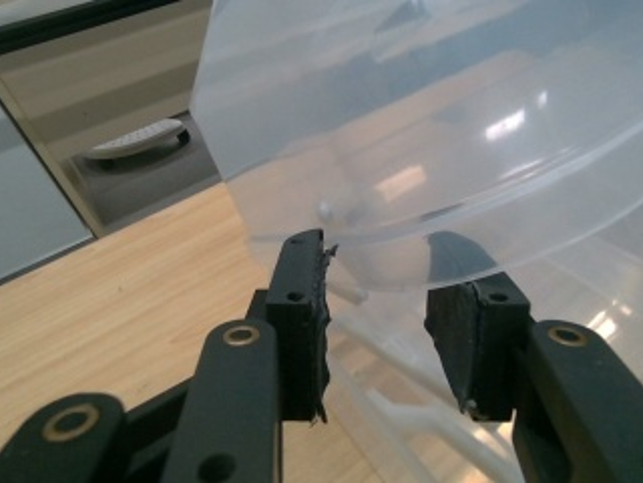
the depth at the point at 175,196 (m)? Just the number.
1.591

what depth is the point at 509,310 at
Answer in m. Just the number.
0.078

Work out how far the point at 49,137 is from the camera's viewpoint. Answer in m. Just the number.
1.213

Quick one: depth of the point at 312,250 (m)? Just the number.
0.100

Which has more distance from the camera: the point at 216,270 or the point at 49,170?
point at 49,170

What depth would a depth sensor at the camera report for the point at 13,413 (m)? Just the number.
0.314

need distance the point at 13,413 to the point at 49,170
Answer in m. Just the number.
1.121

